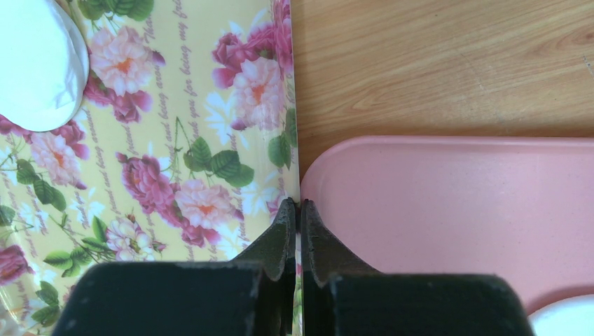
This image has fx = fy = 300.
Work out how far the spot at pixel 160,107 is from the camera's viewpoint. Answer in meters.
It's about 0.15 m away.
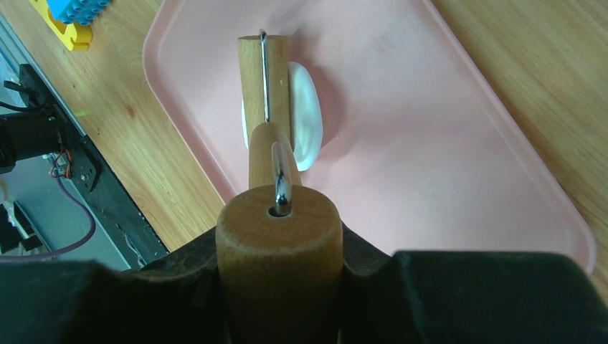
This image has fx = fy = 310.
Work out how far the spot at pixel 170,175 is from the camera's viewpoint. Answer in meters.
It's about 0.34 m away.
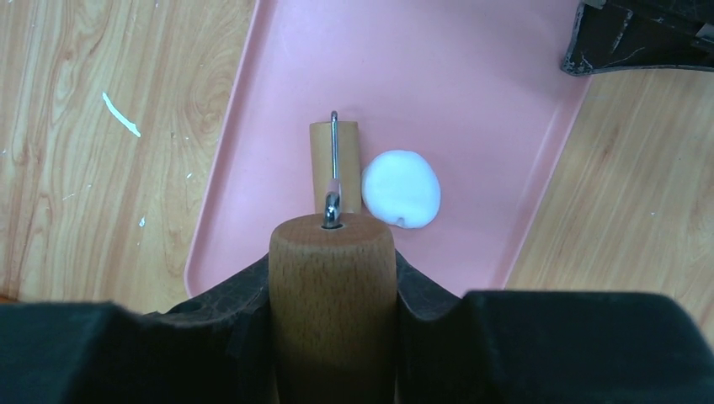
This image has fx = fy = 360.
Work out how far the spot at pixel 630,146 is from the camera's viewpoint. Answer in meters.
It's about 0.27 m away.
